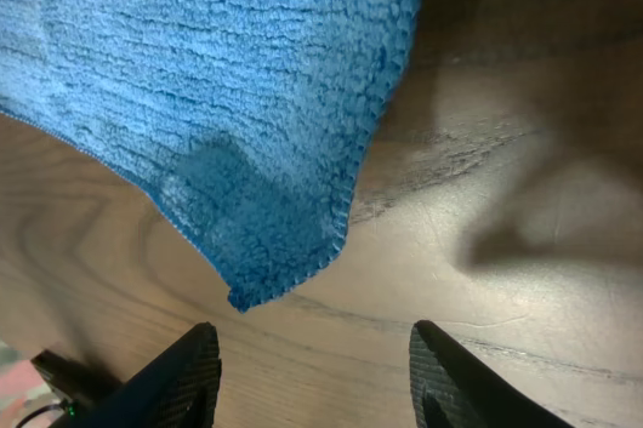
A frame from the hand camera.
Per the wrist feed, pointing the jaws at the blue cloth seen at <217, 89> needs a move up.
With respect to the fingers, the blue cloth seen at <217, 89> is located on the left.
The along-axis distance from the fingertips to the blue cloth seen at <217, 89> works out to 1.9 inches.
